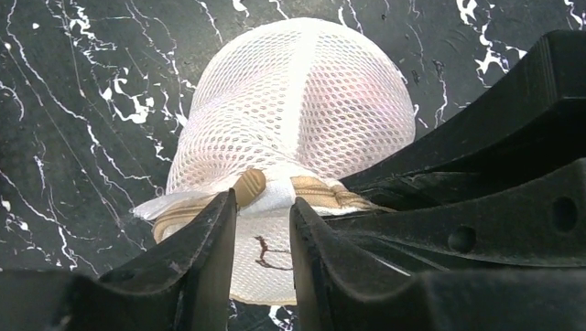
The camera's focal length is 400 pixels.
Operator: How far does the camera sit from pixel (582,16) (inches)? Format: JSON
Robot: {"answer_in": 13.8}
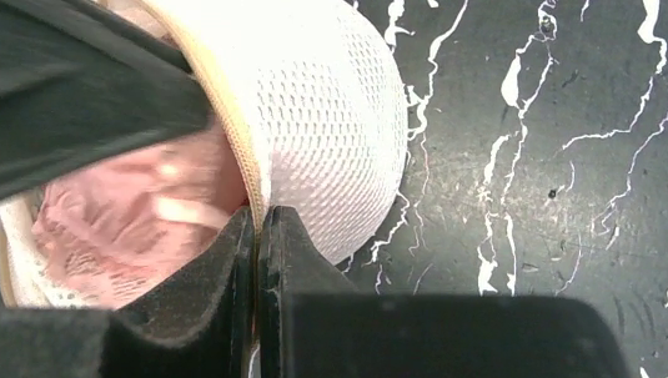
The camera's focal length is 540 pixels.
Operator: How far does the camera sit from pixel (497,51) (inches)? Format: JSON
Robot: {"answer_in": 11.4}
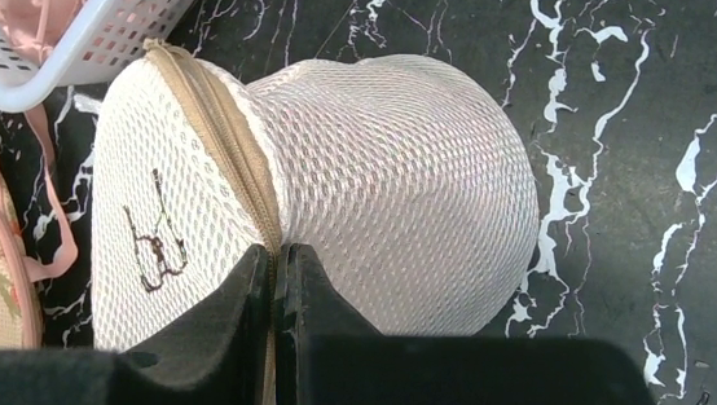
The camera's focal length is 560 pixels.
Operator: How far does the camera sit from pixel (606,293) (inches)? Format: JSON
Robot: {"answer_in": 11.7}
